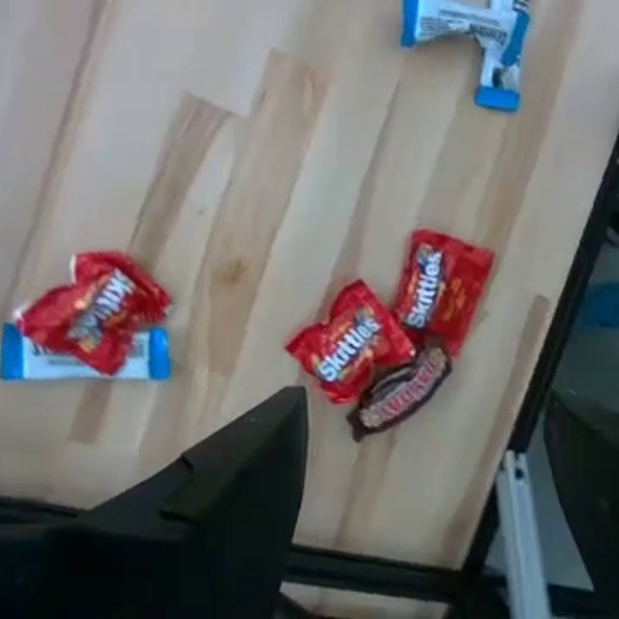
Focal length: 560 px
**Question:** In image terms, is the red packet at (x=360, y=343) left of the end effector?
**Answer:** Yep.

**Question:** Estimate how much forward motion is left before the fingertips draw even with the red packet at (x=360, y=343). Use cm. Just the number.
**Answer:** 25.4

